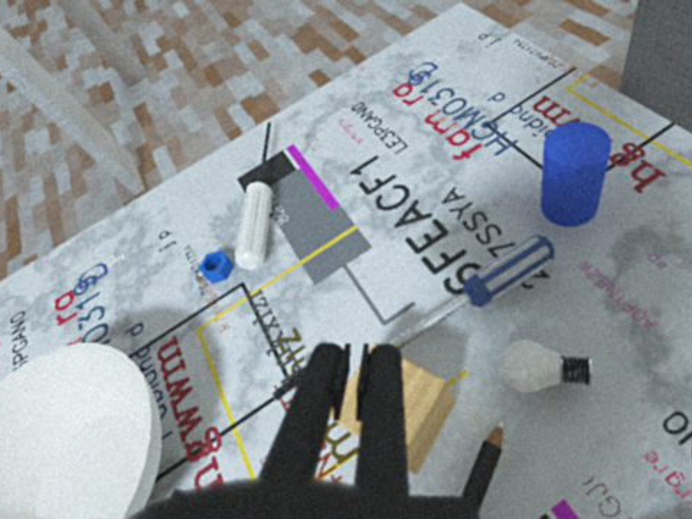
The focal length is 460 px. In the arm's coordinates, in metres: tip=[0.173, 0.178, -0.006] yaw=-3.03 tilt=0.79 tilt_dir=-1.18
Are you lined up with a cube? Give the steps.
Cube: pixel (420, 410)
Going straight down, the gripper lands at: (394, 398)
Offset right in the picture ≈ 0.011 m
Offset up in the picture ≈ -0.006 m
Picture right, in the arm's axes = (cos(yaw), sin(yaw)) = (cos(-3.03), sin(-3.03)) = (-0.994, -0.111)
Picture up, in the arm's axes = (-sin(yaw), cos(yaw)) = (0.111, -0.994)
Move = offset right × picture right + offset up × picture up = 0.011 × (-0.994, -0.111) + (-0.006) × (0.111, -0.994) = (-0.012, 0.005) m
Target = tip + move = (0.173, 0.178) + (-0.012, 0.005) = (0.161, 0.183) m
Length of the move = √((-0.012)² + 0.005²) = 0.013 m
Lined up (within 0.02 m)? 0.013 < 0.02, so yes
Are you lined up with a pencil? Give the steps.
Pencil: pixel (485, 466)
Going straight down, the gripper lands at: (394, 398)
Offset right in the picture ≈ 0.036 m
Offset up in the picture ≈ -0.025 m
Picture right, in the arm's axes = (cos(yaw), sin(yaw)) = (cos(-3.03), sin(-3.03)) = (-0.994, -0.111)
Picture up, in the arm's axes = (-sin(yaw), cos(yaw)) = (0.111, -0.994)
Move = offset right × picture right + offset up × picture up = 0.036 × (-0.994, -0.111) + (-0.025) × (0.111, -0.994) = (-0.039, 0.021) m
Target = tip + move = (0.173, 0.178) + (-0.039, 0.021) = (0.134, 0.199) m
Length of the move = √((-0.039)² + 0.021²) = 0.044 m
Lined up (within 0.02 m)? 0.044 ≥ 0.02, so no
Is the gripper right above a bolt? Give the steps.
Bolt: pixel (290, 382)
Going straight down, the gripper lands at: (394, 398)
Offset right in the picture ≈ -0.067 m
Offset up in the picture ≈ 0.020 m
Picture right, in the arm's axes = (cos(yaw), sin(yaw)) = (cos(-3.03), sin(-3.03)) = (-0.994, -0.111)
Picture up, in the arm's axes = (-sin(yaw), cos(yaw)) = (0.111, -0.994)
Move = offset right × picture right + offset up × picture up = -0.067 × (-0.994, -0.111) + 0.020 × (0.111, -0.994) = (0.069, -0.012) m
Target = tip + move = (0.173, 0.178) + (0.069, -0.012) = (0.242, 0.166) m
Length of the move = √(0.069² + (-0.012)²) = 0.070 m
Lined up (within 0.02 m)? 0.070 ≥ 0.02, so no
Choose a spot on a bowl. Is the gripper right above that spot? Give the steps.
Bowl: pixel (55, 443)
Going straight down, the gripper lands at: (394, 398)
Offset right in the picture ≈ -0.216 m
Offset up in the picture ≈ -0.009 m
Picture right, in the arm's axes = (cos(yaw), sin(yaw)) = (cos(-3.03), sin(-3.03)) = (-0.994, -0.111)
Picture up, in the arm's axes = (-sin(yaw), cos(yaw)) = (0.111, -0.994)
Move = offset right × picture right + offset up × picture up = -0.216 × (-0.994, -0.111) + (-0.009) × (0.111, -0.994) = (0.214, 0.033) m
Target = tip + move = (0.173, 0.178) + (0.214, 0.033) = (0.387, 0.211) m
Length of the move = √(0.214² + 0.033²) = 0.217 m
Lined up (within 0.02 m)? 0.217 ≥ 0.02, so no
